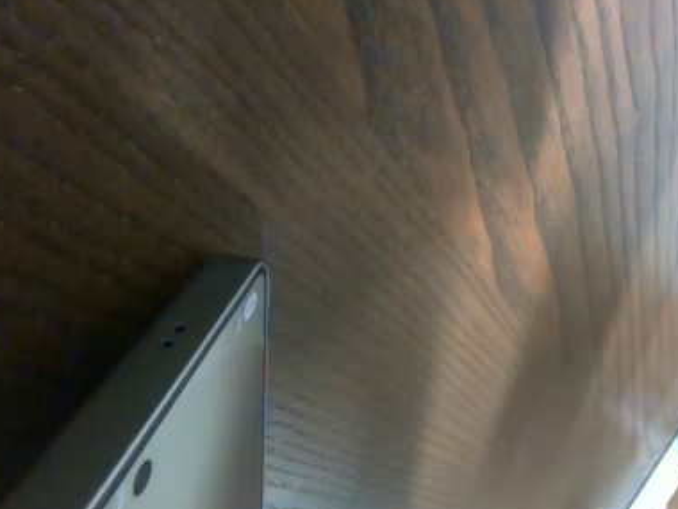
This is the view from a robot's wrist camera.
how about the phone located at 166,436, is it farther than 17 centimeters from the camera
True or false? false
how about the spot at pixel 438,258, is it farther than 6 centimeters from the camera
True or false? true
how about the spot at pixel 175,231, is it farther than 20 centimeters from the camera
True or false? false
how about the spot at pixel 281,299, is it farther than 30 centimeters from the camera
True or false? false
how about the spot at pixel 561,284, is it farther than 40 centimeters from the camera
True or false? false
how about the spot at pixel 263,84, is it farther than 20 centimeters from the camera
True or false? false
